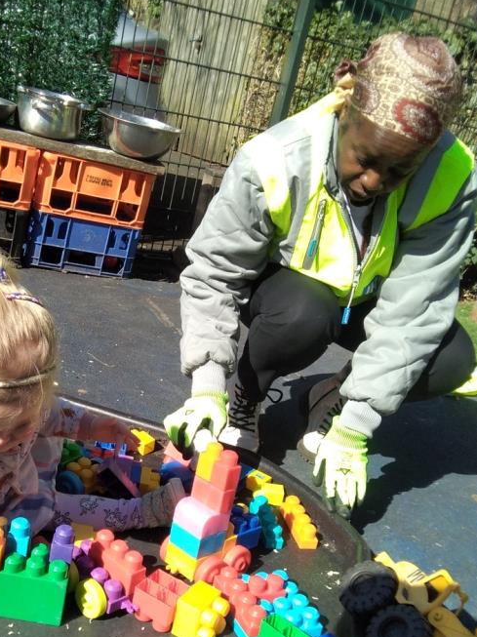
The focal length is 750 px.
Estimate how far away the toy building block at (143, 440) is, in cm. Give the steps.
Edge pixels: (134, 428), (143, 457)
Physical span ≈ 7.8 cm
Apparent span = √((143 - 134)² + (457 - 428)²) = 30 px
Depth = focal length × physical span / apparent span = 750 × 7.8 / 30 = 195.0 cm
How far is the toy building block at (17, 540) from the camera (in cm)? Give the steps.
Edge pixels: (22, 516), (16, 554)
Physical span ≈ 6.9 cm
Apparent span = √((22 - 16)² + (554 - 516)²) = 38 px
Depth = focal length × physical span / apparent span = 750 × 6.9 / 38 = 136.2 cm
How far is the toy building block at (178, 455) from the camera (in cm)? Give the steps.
Edge pixels: (163, 453), (191, 459)
Physical span ≈ 7.2 cm
Apparent span = √((191 - 163)² + (459 - 453)²) = 29 px
Depth = focal length × physical span / apparent span = 750 × 7.2 / 29 = 186.2 cm
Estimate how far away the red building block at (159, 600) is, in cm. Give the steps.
Edge pixels: (163, 570), (142, 622)
Physical span ≈ 10.4 cm
Apparent span = √((163 - 142)² + (622 - 570)²) = 56 px
Depth = focal length × physical span / apparent span = 750 × 10.4 / 56 = 139.3 cm
